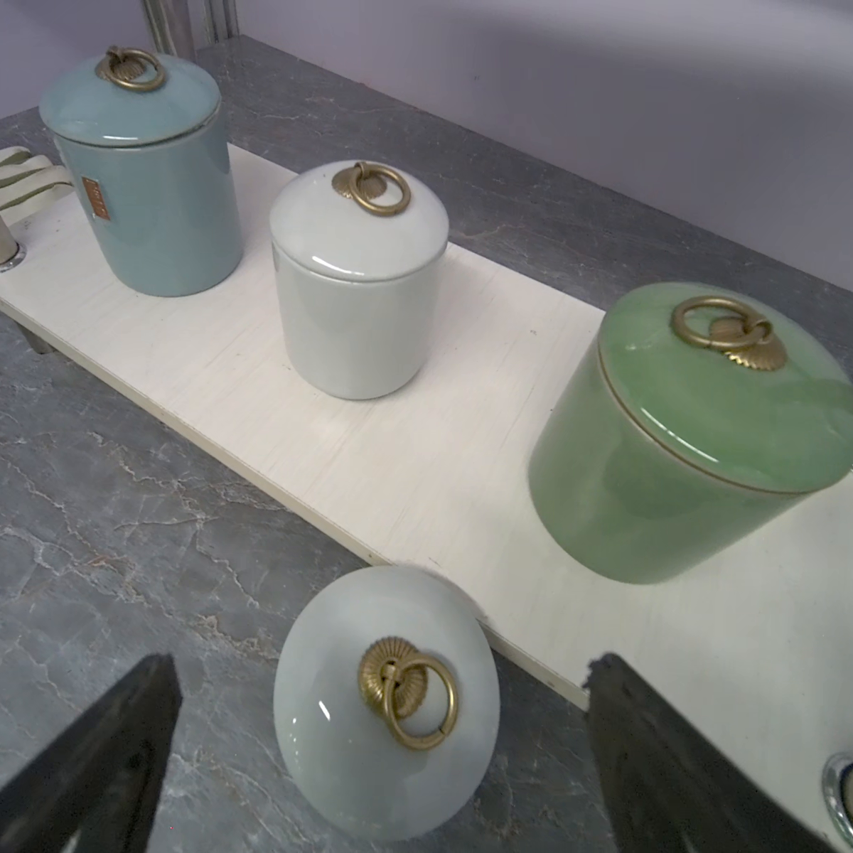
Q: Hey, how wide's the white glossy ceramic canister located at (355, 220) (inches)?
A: 2.6 in.
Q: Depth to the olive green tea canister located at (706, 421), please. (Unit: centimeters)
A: 13.7 cm.
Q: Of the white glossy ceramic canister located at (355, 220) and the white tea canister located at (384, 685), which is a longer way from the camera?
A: The white glossy ceramic canister.
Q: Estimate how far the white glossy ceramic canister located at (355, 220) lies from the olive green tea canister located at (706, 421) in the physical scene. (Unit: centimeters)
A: 13.3 cm.
